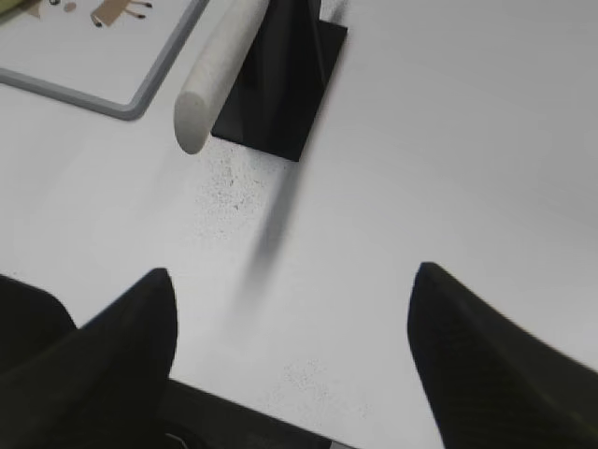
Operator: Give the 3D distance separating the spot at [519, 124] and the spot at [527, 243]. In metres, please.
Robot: Roughly 0.112 m in a straight line.
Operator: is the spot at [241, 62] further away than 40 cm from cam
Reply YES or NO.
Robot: NO
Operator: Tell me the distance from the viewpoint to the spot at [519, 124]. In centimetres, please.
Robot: Its depth is about 40.4 cm.
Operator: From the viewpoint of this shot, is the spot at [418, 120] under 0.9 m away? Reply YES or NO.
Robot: YES
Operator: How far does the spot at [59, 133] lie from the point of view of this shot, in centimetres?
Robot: Estimated at 37.7 cm.
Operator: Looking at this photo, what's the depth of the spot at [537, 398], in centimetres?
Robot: Roughly 6.9 cm from the viewpoint.
